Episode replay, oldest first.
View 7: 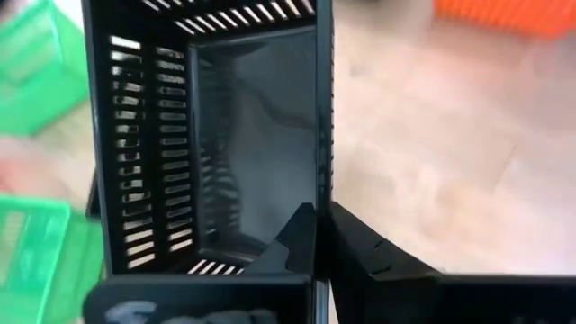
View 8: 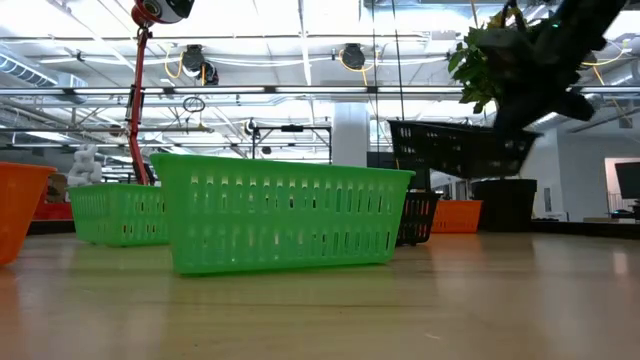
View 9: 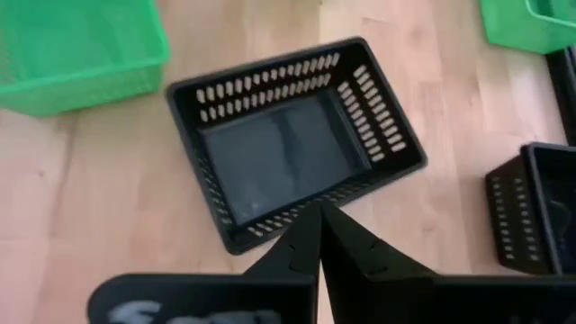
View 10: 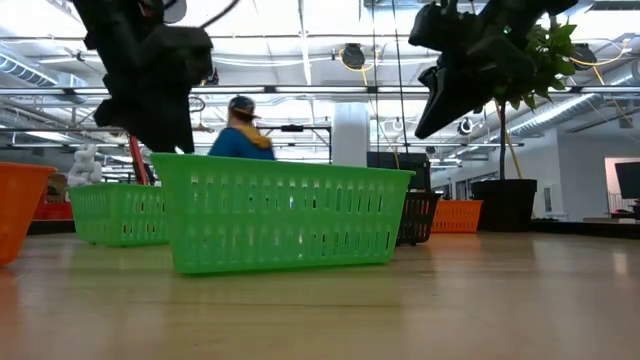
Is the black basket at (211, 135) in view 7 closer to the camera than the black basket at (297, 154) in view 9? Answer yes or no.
Yes.

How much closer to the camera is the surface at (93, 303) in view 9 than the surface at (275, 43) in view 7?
4.6 inches.

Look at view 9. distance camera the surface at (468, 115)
~11.8 inches.

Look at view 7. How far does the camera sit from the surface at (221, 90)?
~6.4 inches.

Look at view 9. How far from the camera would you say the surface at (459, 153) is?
~11.2 inches.

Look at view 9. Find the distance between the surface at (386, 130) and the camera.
~8.9 inches.

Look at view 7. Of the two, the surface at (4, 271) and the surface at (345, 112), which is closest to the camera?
The surface at (345, 112).

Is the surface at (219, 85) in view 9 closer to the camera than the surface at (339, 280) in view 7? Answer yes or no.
No.

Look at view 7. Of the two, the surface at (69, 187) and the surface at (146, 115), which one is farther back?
The surface at (69, 187).

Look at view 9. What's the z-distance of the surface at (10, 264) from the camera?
~6.9 inches.

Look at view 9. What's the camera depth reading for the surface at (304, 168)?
~9.4 inches.

